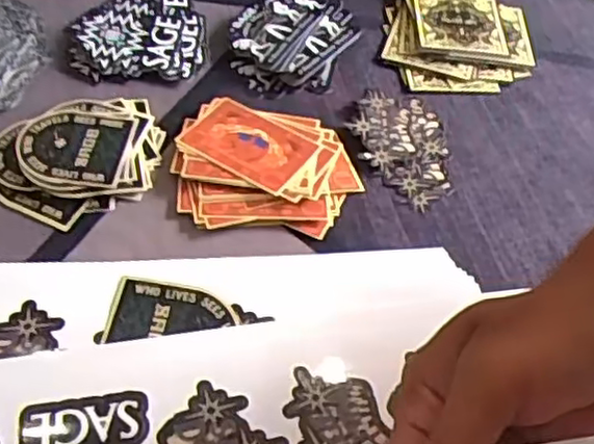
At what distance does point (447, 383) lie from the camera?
277 millimetres

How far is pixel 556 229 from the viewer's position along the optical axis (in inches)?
17.96

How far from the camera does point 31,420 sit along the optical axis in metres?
0.328

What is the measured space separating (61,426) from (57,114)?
21.6 cm

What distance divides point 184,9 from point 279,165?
0.534ft

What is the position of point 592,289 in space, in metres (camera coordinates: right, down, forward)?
(0.109, 0.025, 0.267)

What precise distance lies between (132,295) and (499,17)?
36.7 centimetres

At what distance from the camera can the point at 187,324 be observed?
368mm

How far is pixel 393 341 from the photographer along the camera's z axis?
37.3 cm

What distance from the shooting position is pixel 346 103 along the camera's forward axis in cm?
50.7

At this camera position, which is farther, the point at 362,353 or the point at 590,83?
the point at 590,83

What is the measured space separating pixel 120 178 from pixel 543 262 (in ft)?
0.861

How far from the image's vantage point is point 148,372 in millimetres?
347

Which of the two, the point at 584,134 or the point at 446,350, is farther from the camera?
the point at 584,134

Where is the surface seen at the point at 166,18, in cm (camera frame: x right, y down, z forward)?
(-9.4, -14.8, 52.5)

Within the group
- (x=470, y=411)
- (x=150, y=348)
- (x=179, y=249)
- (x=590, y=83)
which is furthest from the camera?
(x=590, y=83)

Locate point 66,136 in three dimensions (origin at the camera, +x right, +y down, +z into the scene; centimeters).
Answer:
(-14.4, -5.3, 45.1)

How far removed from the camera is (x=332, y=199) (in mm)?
453

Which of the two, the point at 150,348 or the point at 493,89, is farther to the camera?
the point at 493,89

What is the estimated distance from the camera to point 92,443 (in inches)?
12.74

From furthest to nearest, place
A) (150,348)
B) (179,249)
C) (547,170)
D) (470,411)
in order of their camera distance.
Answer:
(547,170) > (179,249) > (150,348) > (470,411)

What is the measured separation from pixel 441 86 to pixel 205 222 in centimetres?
20.8

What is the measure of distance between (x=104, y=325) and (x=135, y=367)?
0.030m
